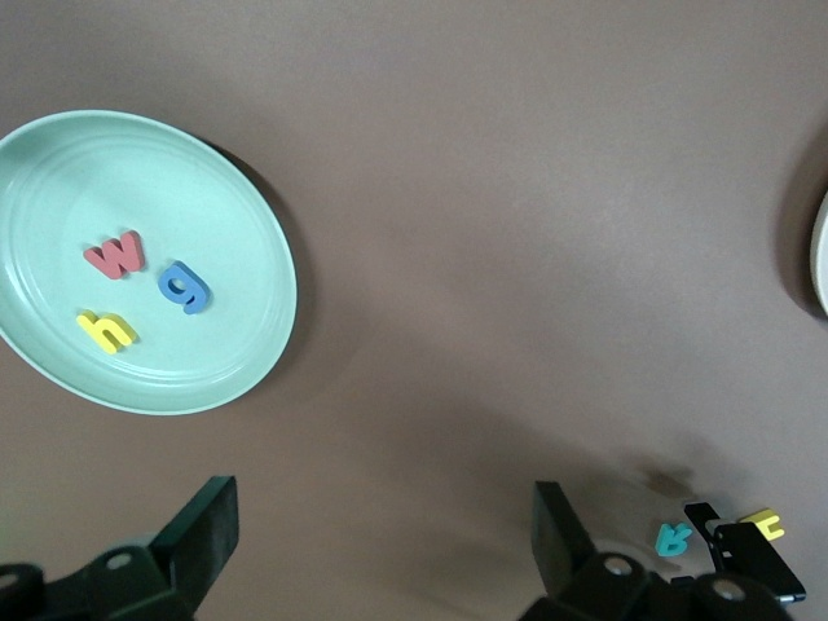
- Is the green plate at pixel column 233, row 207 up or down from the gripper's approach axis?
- Up.
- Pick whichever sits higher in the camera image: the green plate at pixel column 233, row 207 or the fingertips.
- The green plate at pixel column 233, row 207.
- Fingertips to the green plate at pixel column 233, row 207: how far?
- About 22.4 cm.
